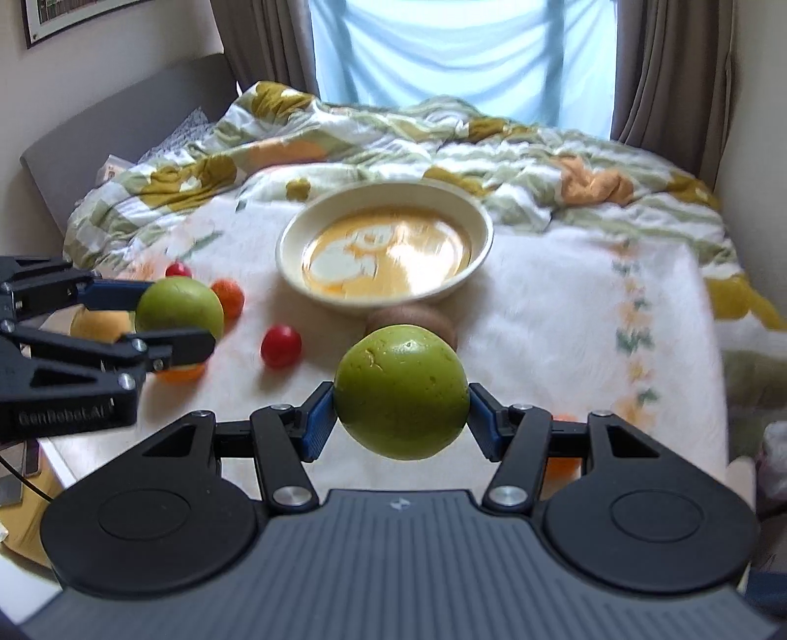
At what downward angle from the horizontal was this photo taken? 48°
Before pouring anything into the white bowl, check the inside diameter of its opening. 7.0 inches
